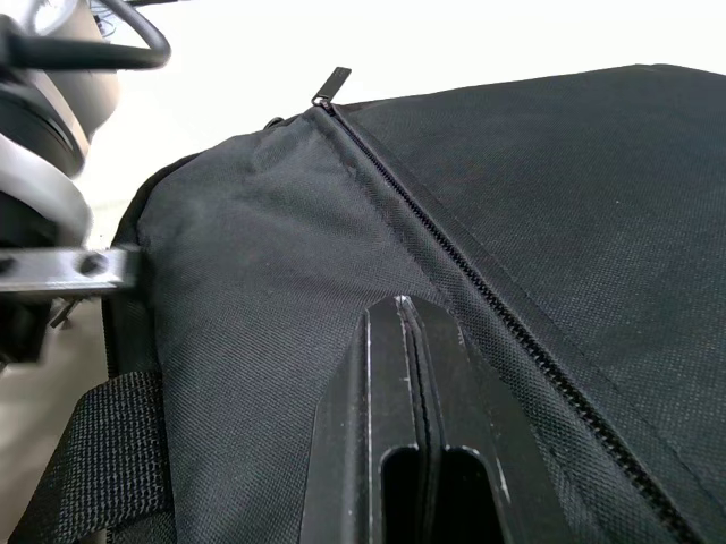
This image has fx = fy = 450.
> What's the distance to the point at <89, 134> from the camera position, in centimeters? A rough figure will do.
about 16 centimeters
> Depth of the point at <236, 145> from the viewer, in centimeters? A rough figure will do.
about 18 centimeters
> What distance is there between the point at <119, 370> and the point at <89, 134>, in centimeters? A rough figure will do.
about 9 centimeters
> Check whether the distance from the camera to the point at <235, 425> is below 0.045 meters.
nope
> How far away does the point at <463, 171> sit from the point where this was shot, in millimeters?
about 138 millimeters
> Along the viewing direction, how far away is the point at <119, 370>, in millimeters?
about 118 millimeters
